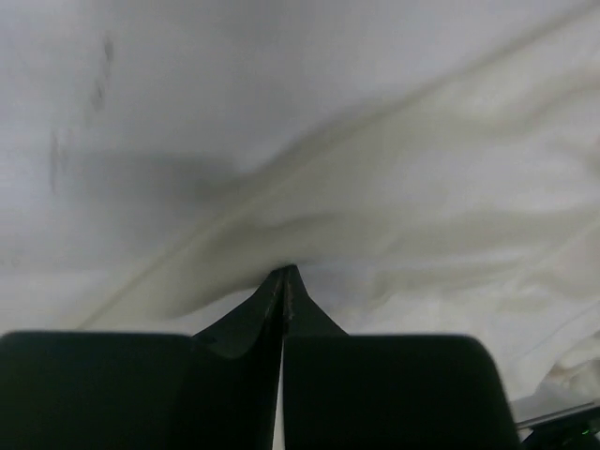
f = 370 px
distance from camera to the spot at [366, 190]?
0.15 m
distance from camera to the spot at [45, 60]?
0.09 m
distance from camera to the spot at [161, 283]?
0.14 m
distance from camera to the spot at [386, 364]?
0.03 m
distance from camera to the spot at [372, 14]?
0.11 m
distance from camera to the spot at [516, 69]?
0.14 m
Quick one: depth of the spot at [137, 249]?
0.13 m
how far between the spot at [516, 69] and the spot at [372, 14]
0.07 m
